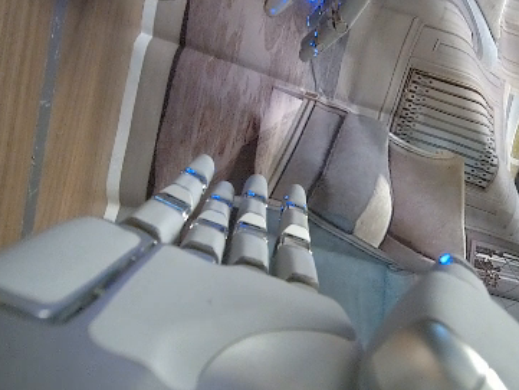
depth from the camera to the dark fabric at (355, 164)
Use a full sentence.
The distance between the lens and the dark fabric at (355, 164) is 50.8 cm.
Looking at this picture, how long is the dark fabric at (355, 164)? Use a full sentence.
Measured end to end, the dark fabric at (355, 164) is approximately 17.6 cm.
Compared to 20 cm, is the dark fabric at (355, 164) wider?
No
